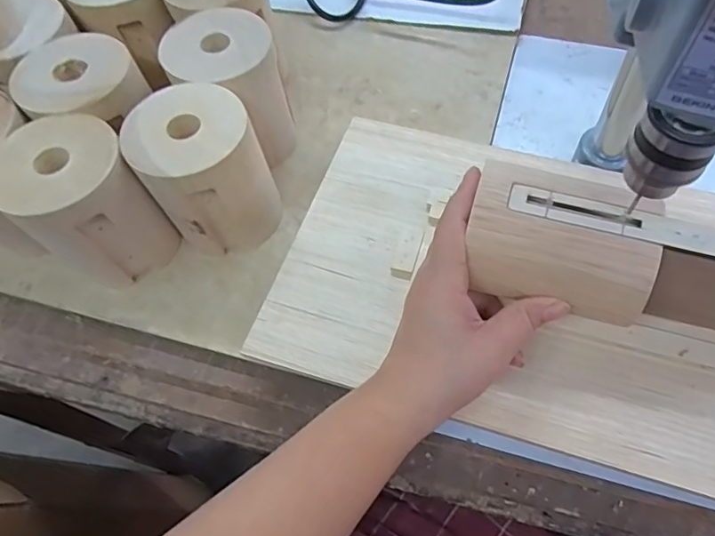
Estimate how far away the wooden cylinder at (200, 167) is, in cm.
36.6
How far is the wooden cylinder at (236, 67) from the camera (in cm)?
40.4
